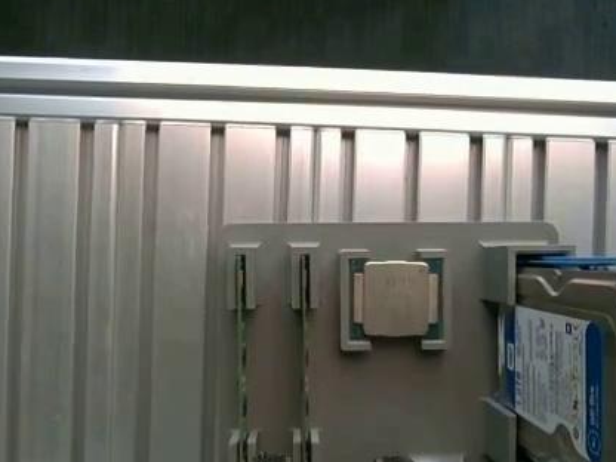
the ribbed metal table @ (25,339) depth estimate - 34.8cm
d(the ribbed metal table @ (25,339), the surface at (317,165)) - 20.7cm
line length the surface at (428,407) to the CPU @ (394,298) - 7.3cm
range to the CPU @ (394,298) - 33.6cm
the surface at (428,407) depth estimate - 34.8cm
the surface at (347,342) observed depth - 33.7cm
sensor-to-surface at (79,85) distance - 35.7cm
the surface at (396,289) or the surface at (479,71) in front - the surface at (396,289)
